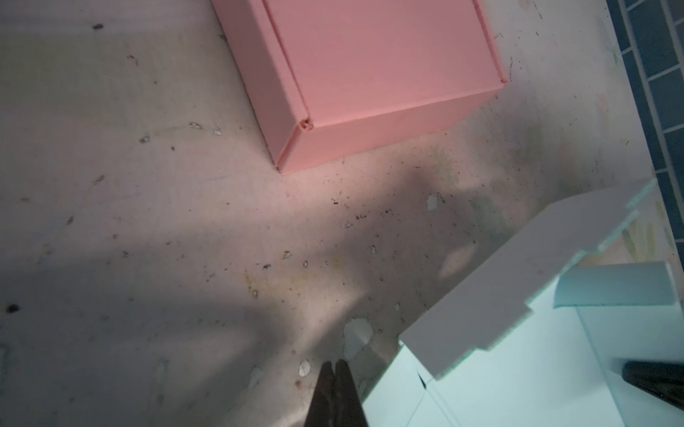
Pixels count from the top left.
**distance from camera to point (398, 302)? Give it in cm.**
Close to 15 cm.

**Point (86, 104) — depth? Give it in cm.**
It's 10 cm away.

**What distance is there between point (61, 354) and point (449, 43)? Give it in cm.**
They're about 22 cm apart.

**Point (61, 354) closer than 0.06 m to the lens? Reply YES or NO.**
NO

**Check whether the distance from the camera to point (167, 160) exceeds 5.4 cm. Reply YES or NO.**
YES

